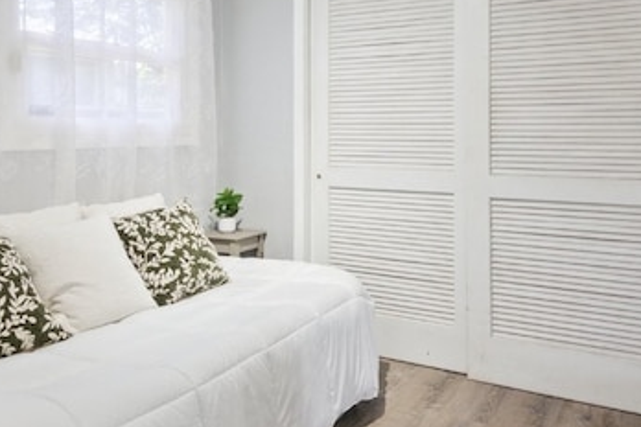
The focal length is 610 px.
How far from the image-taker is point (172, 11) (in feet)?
10.6

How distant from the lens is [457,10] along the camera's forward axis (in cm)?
308

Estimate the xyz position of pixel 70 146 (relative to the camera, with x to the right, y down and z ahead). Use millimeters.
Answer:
(-1115, -304, 2685)

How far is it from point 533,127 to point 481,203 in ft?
1.47

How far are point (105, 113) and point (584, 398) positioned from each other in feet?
8.57

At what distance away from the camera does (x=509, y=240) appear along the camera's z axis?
3045mm

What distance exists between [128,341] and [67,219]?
0.81 metres

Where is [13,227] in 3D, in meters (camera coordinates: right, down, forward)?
(-1.17, 0.05, 2.31)

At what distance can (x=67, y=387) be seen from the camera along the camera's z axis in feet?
5.31

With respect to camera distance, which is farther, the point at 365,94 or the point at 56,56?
the point at 365,94

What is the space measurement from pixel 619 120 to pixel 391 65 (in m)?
1.18

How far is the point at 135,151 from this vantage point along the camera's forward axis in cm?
305

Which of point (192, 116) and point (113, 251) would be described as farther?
point (192, 116)

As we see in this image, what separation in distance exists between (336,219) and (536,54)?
142cm

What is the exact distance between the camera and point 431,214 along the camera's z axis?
3.27 metres

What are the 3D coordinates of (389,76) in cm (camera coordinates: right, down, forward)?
(38, -76, 331)

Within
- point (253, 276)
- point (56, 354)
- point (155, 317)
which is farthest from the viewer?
point (253, 276)

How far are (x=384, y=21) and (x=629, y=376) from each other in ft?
6.93

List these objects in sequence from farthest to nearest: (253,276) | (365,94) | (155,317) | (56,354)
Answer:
1. (365,94)
2. (253,276)
3. (155,317)
4. (56,354)

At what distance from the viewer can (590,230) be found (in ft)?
9.37

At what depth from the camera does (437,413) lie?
2.81m

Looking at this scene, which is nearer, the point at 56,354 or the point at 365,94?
the point at 56,354

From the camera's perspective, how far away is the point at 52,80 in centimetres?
260
